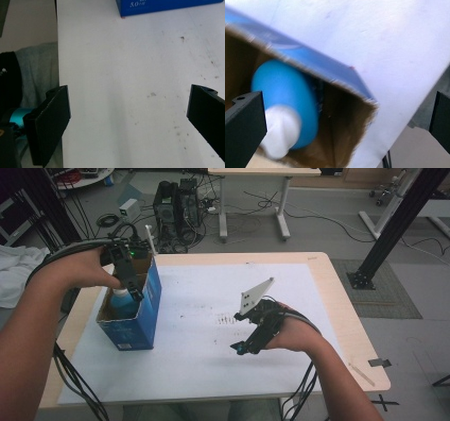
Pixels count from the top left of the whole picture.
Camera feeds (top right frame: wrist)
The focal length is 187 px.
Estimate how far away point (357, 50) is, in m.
0.315
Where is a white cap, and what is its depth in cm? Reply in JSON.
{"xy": [282, 130], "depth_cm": 12.8}
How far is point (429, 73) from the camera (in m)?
0.330
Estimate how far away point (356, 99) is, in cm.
24.1
